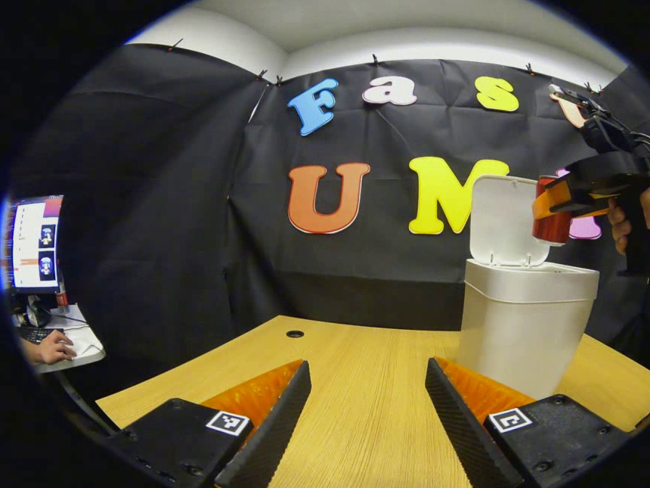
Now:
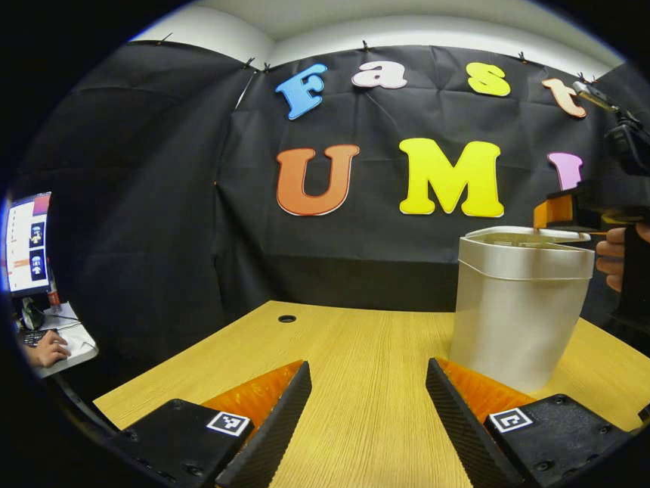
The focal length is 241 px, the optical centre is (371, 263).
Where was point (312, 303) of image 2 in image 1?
[321, 320]
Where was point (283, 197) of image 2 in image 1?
[294, 214]
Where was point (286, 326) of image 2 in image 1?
[294, 341]
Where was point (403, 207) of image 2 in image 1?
[413, 227]
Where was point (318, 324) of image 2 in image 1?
[326, 339]
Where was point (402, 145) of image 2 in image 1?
[412, 164]
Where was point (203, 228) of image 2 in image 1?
[215, 241]
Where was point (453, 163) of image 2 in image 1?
[462, 182]
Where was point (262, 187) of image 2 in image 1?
[274, 203]
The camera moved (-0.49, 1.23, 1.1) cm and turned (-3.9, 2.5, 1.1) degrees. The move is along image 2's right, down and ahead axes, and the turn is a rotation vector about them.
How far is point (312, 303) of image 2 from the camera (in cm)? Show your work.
In image 1: (321, 320)
Lens distortion: too large to triangulate
Depth ≈ 77.8 cm
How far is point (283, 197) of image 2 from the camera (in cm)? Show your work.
In image 1: (294, 214)
Lens distortion: too large to triangulate
Depth ≈ 75.6 cm
